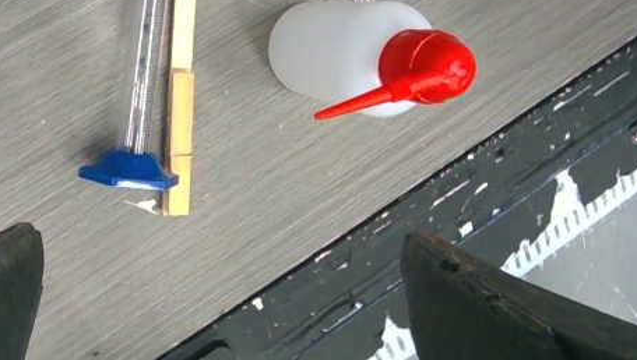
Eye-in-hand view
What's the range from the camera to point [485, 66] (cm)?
Close to 46 cm.
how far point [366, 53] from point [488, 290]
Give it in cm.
It's about 20 cm.
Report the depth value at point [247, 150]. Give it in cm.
39 cm.
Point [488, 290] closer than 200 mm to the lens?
yep
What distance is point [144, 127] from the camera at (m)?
About 0.34 m from the camera.
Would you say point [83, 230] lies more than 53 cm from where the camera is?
nope
